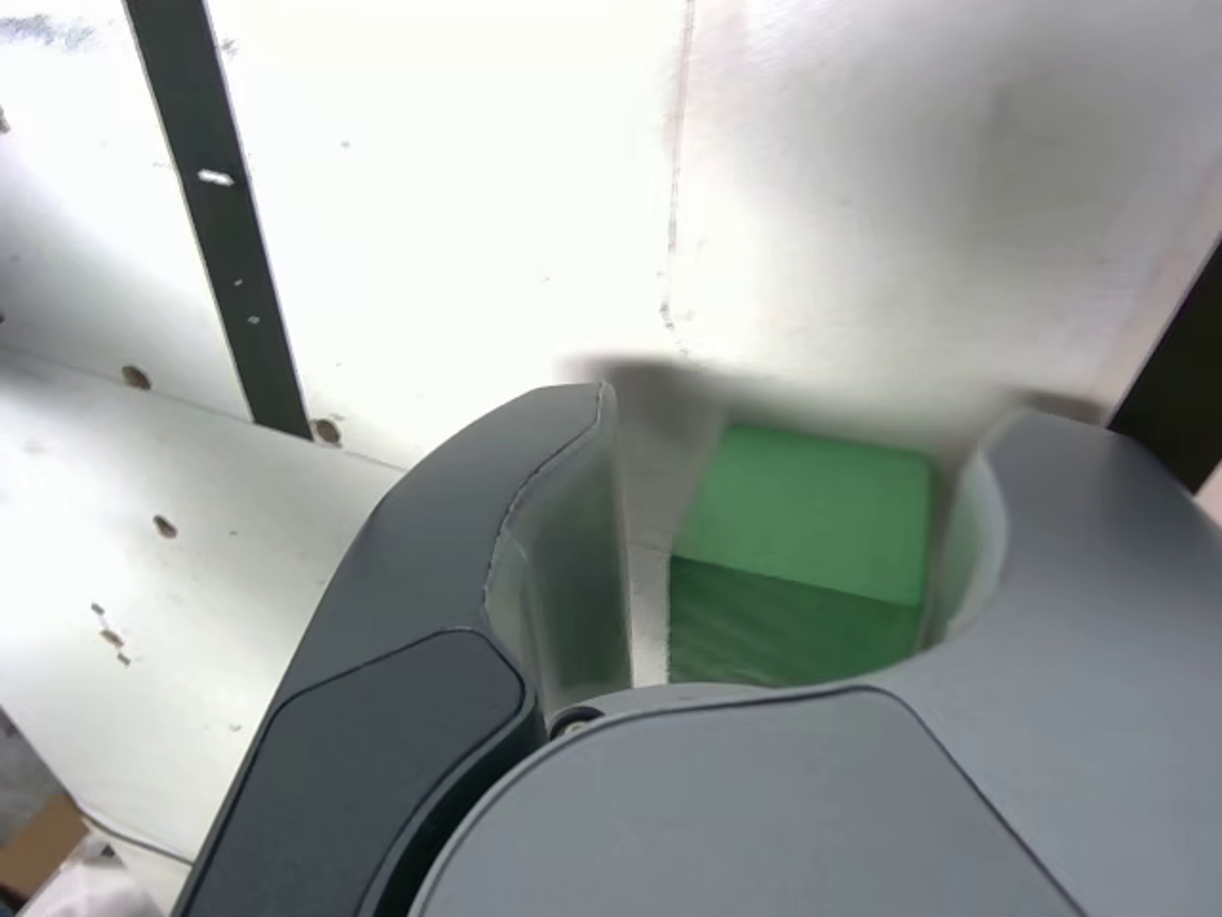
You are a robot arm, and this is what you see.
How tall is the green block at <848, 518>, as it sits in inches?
1.5
